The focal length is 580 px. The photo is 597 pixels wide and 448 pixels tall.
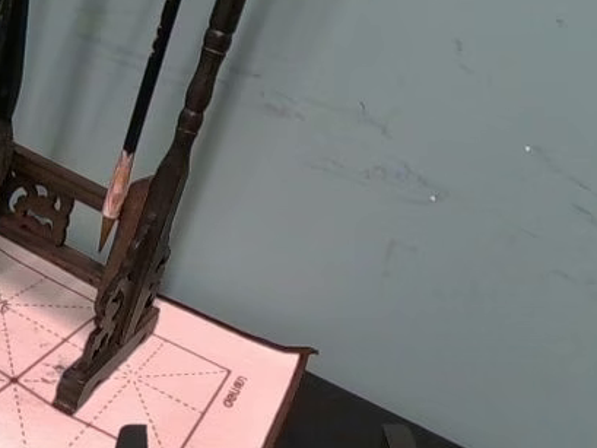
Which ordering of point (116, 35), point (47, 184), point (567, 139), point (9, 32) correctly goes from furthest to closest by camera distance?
point (116, 35)
point (567, 139)
point (47, 184)
point (9, 32)

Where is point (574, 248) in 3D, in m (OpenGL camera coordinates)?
(0.173, -0.016, -0.381)

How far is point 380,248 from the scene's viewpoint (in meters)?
0.40

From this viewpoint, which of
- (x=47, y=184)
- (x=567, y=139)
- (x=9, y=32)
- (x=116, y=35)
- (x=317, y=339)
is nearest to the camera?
(x=9, y=32)

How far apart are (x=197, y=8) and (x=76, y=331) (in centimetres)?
22.5

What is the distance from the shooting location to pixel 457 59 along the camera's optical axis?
363 millimetres

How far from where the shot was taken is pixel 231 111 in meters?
0.39

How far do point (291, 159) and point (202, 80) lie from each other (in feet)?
0.42

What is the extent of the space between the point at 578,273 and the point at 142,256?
0.28 meters

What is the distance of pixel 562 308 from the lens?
15.44 inches

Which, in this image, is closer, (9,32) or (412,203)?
(9,32)

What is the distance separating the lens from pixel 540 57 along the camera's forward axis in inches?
14.02

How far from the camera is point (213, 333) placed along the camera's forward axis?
16.05 inches

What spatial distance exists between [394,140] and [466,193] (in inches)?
2.24

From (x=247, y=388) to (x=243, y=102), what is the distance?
0.623 feet

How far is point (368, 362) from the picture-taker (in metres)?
0.42

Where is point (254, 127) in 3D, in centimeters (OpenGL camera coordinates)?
(-3.0, 6.5, -39.3)

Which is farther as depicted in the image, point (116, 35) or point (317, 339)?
point (317, 339)

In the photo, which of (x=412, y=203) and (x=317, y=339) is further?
(x=317, y=339)

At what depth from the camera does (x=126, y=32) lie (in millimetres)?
391

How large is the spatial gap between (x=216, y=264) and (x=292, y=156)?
0.10 meters

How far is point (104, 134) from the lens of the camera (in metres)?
0.41

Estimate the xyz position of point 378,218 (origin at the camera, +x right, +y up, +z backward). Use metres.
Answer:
(0.053, 0.003, -0.396)
